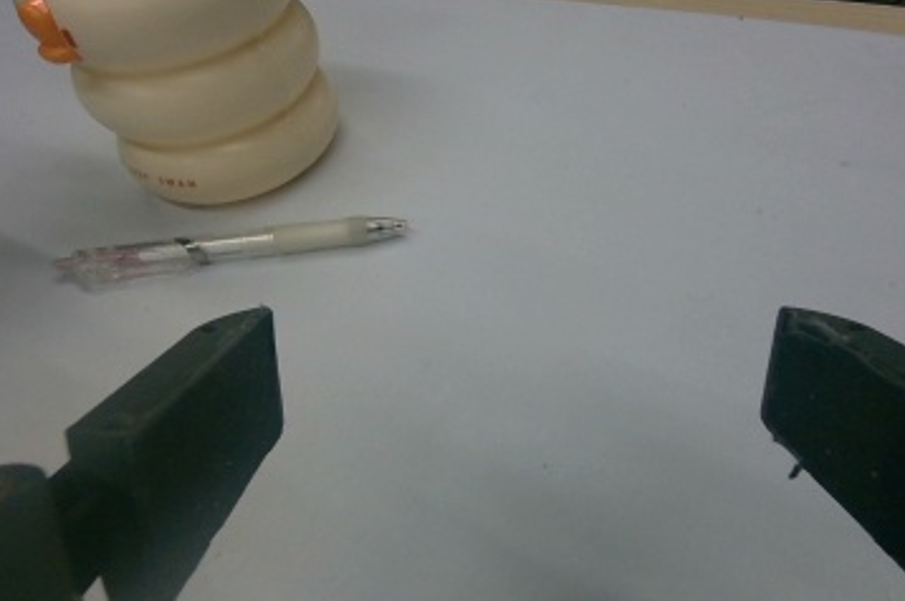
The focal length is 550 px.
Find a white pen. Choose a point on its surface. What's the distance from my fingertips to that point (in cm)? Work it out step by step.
Where the fingertips would meet: at (512, 339), depth ≈ 11.2 cm
White pen: at (109, 266), depth ≈ 22.1 cm
Forward = object depth - fingertip depth = 22.1 - 11.2 = 10.9 cm
Right of the fingertips ≈ -15.4 cm
Down from the fingertips ≈ -2.1 cm
Distance = √(forward² + right² + down²) = √(10.9² + (-15.4)² + (-2.1)²) = 19.0 cm
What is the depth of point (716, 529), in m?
0.141
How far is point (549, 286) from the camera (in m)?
0.200
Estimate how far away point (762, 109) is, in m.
0.256
